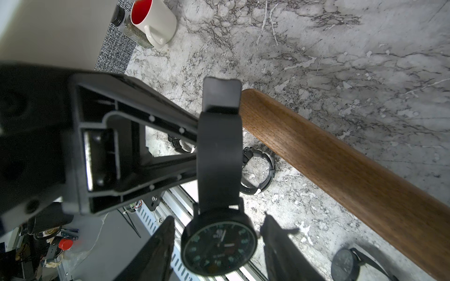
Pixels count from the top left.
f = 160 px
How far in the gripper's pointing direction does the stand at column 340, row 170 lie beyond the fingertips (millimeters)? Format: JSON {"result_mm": 63}
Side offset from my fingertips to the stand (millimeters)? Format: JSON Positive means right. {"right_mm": 119}
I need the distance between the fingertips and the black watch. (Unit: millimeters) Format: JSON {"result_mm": 15}
